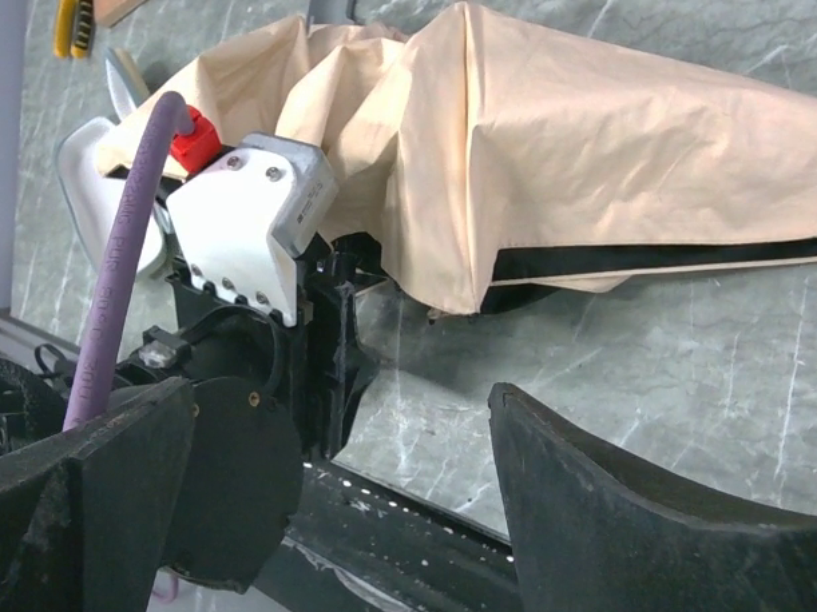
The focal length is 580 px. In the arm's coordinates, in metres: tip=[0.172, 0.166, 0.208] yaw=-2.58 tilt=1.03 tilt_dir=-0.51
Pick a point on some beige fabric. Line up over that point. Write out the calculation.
Beige fabric: pixel (514, 134)
Spot straight below the gripper: (587, 349)
Offset right in the image ≈ -0.002 m
Offset up in the image ≈ 0.091 m
Image right, in the arm's axes = (cos(yaw), sin(yaw)) = (cos(-2.58), sin(-2.58)) = (-0.846, -0.533)
Image up, in the arm's axes = (-sin(yaw), cos(yaw)) = (0.533, -0.846)
Move = offset right × image right + offset up × image up = -0.002 × (-0.846, -0.533) + 0.091 × (0.533, -0.846) = (0.050, -0.076) m
New position = tip + move = (0.172, 0.166) + (0.050, -0.076) = (0.222, 0.090) m
Length of the move = √(0.050² + (-0.076)²) = 0.091 m
Already lined up (within 0.02 m)? 0.091 ≥ 0.02, so no
